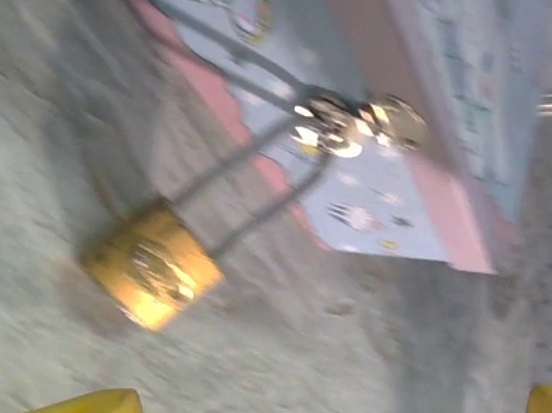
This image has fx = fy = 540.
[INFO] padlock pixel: <154, 267>
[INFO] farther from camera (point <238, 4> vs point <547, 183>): point <547, 183>
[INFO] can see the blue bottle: no
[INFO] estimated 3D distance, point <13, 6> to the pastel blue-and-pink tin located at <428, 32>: 9.5 centimetres
